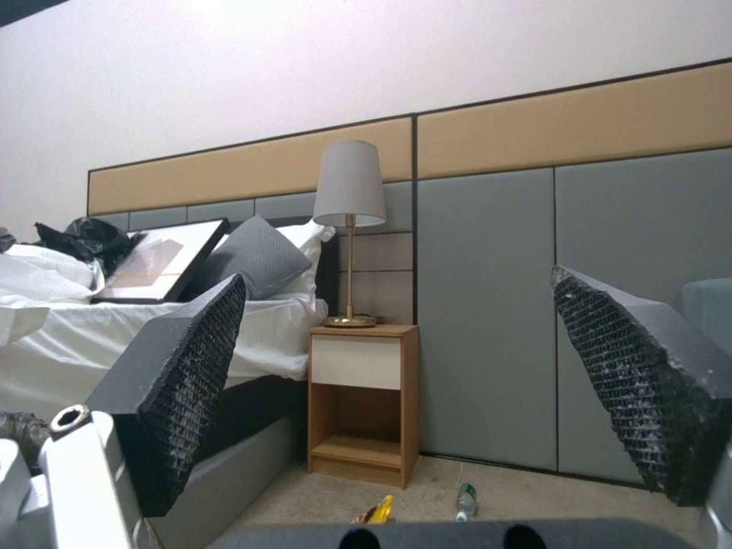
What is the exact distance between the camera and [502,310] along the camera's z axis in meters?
1.398

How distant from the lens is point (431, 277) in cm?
150.9

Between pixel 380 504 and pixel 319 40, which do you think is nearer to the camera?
pixel 380 504

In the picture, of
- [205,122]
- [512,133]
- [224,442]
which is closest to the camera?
[224,442]

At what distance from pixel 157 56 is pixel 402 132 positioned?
1.629 metres

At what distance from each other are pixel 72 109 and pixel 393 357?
257.0 cm

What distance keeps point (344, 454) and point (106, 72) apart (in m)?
2.364

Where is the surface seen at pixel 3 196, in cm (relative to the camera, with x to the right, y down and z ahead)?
(-257.2, -41.4, 259.0)

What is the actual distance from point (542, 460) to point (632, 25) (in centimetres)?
129.6

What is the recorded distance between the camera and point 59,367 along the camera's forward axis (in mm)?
638

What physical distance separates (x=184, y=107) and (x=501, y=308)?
192.9 centimetres

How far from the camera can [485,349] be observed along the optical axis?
1.414 m

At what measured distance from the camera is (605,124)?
1.366 metres

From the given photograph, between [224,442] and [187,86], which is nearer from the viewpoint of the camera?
[224,442]

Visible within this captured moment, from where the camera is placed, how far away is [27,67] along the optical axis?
257.3 cm

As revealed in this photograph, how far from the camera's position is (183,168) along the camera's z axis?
212.1 cm

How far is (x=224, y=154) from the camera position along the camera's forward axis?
2.038 m

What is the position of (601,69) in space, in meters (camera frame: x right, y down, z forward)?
(0.923, -0.608, 1.452)

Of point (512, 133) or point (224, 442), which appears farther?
point (512, 133)

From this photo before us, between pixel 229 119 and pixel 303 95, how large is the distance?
454mm

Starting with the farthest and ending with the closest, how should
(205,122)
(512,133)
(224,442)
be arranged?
(205,122)
(512,133)
(224,442)

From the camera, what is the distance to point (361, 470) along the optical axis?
134.3cm

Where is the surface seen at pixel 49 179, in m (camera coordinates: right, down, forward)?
(-2.136, -0.478, 2.460)
